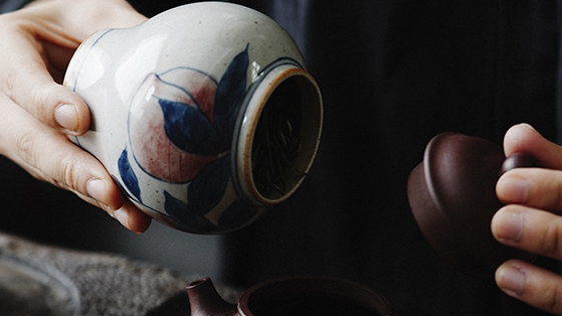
Straight-line distance, the white glazed jar at (199,113) to the teapot lid at (460,199): 12.2 centimetres.
In camera coordinates, the teapot lid has a depth of 71.3 centimetres.
The white glazed jar at (199,113) is roughly 9.6 centimetres across.
The width of the teapot lid is 6.1 centimetres.
The distance between the camera and the white glazed jar at (199,113) comes out to 68.6 centimetres.
